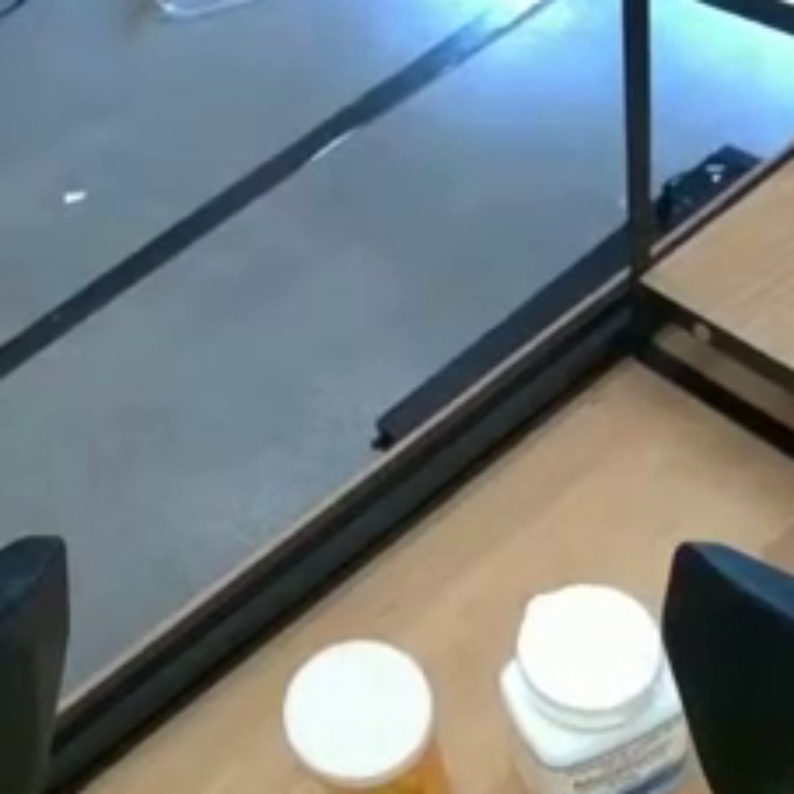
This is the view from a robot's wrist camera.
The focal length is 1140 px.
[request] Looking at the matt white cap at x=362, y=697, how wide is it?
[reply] 4.4 centimeters
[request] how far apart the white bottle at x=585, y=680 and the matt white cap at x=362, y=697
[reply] 6.7 centimeters
